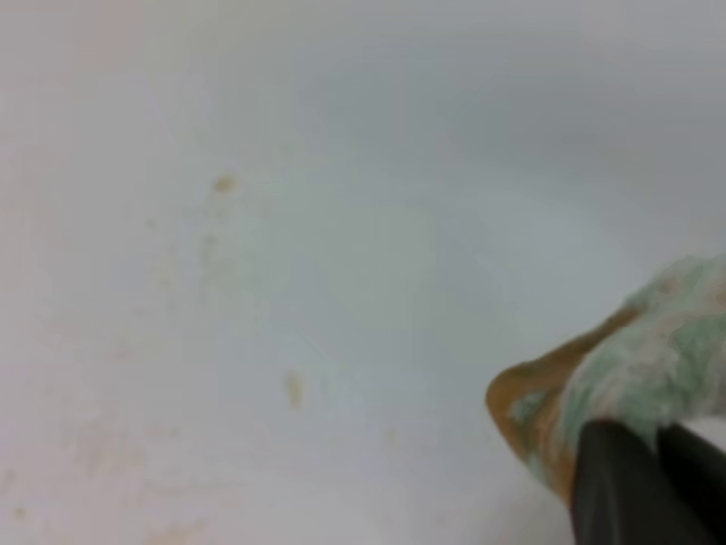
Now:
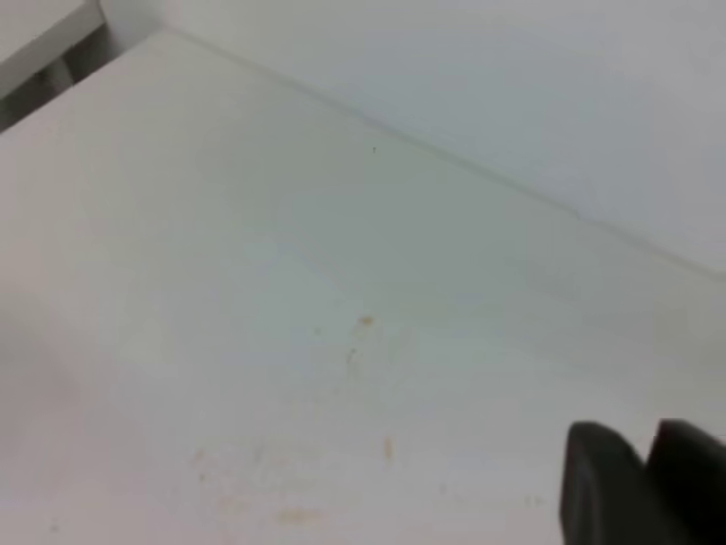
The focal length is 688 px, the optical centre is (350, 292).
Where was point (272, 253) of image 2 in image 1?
[100, 106]
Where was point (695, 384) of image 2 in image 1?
out of view
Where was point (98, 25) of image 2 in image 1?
out of view
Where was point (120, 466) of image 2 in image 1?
out of view
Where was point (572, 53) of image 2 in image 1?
out of view
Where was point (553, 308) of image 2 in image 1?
[543, 64]
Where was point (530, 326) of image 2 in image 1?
[513, 106]
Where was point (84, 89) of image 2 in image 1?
out of view
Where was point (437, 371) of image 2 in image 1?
[384, 225]
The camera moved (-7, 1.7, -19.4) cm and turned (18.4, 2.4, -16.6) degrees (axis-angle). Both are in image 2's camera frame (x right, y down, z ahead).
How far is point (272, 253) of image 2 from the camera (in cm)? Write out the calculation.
Same point in image 1: (100, 106)
Lens distortion: small
With the camera's turn undone = (100, 106) rotated by (-18.4, -2.4, 16.6) degrees = (111, 262)
Shift in x = 111 − 272 = -161 px
Pixels from centre = 111 − 350 = -239 px
Depth = (focal length × move right − pixels from centre × move ahead) ÷ shift = (688 × (-7) − (-239) × (-19.4)) ÷ (-161) = (-4816 − 4636.6) ÷ (-161) = -9452.6 ÷ (-161) = 58.7 cm
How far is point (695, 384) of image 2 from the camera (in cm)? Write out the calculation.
Same point in image 1: out of view, so can't triangulate
Depth by eye ≈ 51.1 cm
